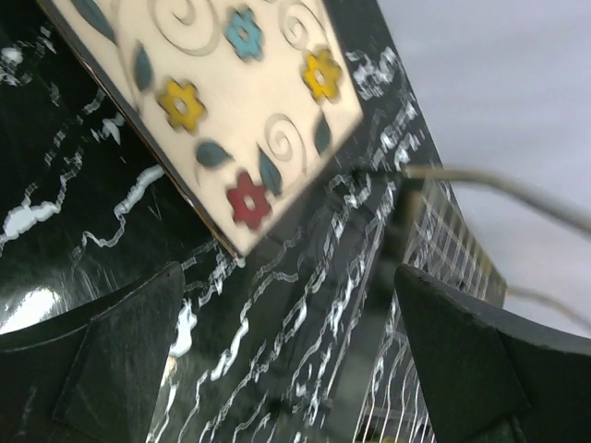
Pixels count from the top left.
Along the approach vector, what's the offset from the TCP to the flowered square plate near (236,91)? Approx. 158 mm.
Left of the end effector or right of it, where's the flowered square plate? Left for the flowered square plate.
